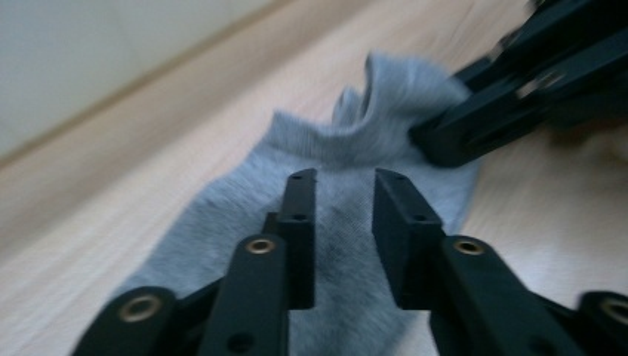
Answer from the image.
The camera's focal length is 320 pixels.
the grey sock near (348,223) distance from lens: 109 mm
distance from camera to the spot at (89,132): 144 mm
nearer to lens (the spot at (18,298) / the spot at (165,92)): The spot at (18,298)
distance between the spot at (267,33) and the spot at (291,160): 98 mm
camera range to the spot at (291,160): 128 mm
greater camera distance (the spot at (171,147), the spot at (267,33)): The spot at (267,33)
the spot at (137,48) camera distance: 143 mm
